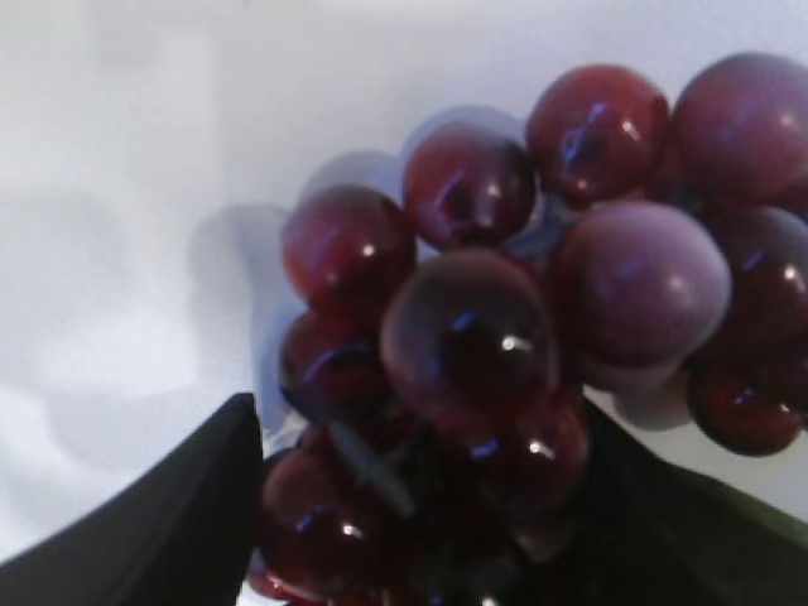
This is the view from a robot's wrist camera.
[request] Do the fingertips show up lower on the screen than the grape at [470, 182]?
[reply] yes
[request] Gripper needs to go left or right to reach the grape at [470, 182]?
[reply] right
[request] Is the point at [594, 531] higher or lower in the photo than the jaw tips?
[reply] lower
